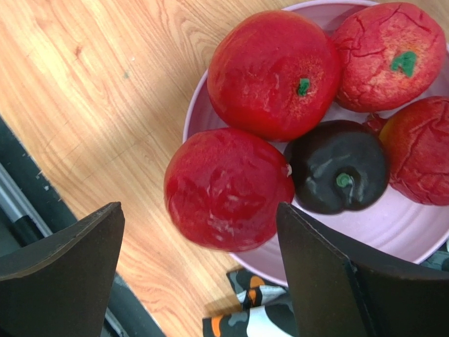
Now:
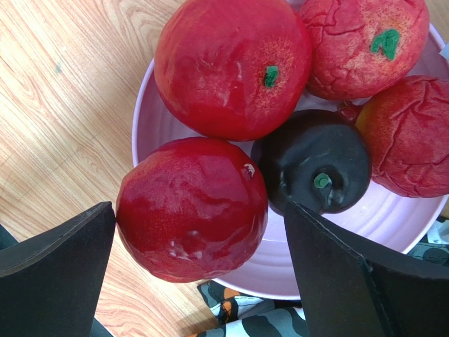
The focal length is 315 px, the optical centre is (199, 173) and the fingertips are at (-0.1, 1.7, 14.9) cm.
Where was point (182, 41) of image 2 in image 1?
[232, 56]
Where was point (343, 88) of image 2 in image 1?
[368, 101]
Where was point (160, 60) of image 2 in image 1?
[213, 71]
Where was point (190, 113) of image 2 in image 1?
[234, 114]
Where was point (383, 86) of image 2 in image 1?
[405, 101]
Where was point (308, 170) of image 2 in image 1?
[331, 169]
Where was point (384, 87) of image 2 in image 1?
[407, 104]
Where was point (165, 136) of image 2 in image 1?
[212, 133]
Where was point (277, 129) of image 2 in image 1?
[307, 133]
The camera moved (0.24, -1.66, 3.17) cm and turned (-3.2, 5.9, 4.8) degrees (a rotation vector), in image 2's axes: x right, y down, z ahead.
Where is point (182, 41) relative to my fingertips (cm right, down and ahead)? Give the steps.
In image 1: (232, 56)
Lens distortion: small
Without the rotation = (232, 56) rotated by (3.2, -5.9, -4.8) degrees = (189, 35)
Shift in x = 189 - 182 = 7 px, too small to triangulate
Depth by eye ≈ 13.5 cm
Right of the camera = (x - centre x) · depth / focal length = (182 - 199) · 13.5 / 315 = -0.7 cm
Down from the camera = (y - centre y) · depth / focal length = (41 - 173) · 13.5 / 315 = -5.7 cm
From the fingertips = (right, down, depth) - fingertips = (-0.7, -5.7, 13.5) - (-0.1, 1.7, 14.9) = (-0.6, -7.4, -1.4) cm
Between the fingers? no
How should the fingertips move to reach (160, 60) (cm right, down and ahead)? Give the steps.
In image 1: (213, 71)
Lens distortion: small
Without the rotation = (213, 71) rotated by (3.2, -5.9, -4.8) degrees = (171, 51)
Shift in x = 171 - 160 = 11 px
Pixels from centre = 171 - 199 = -28 px
Depth = (focal length · move right - pixels from centre · move ahead) / shift = (315 · 0.24 - (-28) · 3.17) / 11 = (75.6 - (-88.76)) / 11 = 164.36 / 11 = 14.9 cm
Right of the camera = (x - centre x) · depth / focal length = (160 - 199) · 14.9 / 315 = -1.8 cm
Down from the camera = (y - centre y) · depth / focal length = (60 - 173) · 14.9 / 315 = -5.3 cm
From the fingertips = (right, down, depth) - fingertips = (-1.8, -5.3, 14.9) - (-0.1, 1.7, 14.9) = (-1.7, -7.0, 0.0) cm
Between the fingers? no
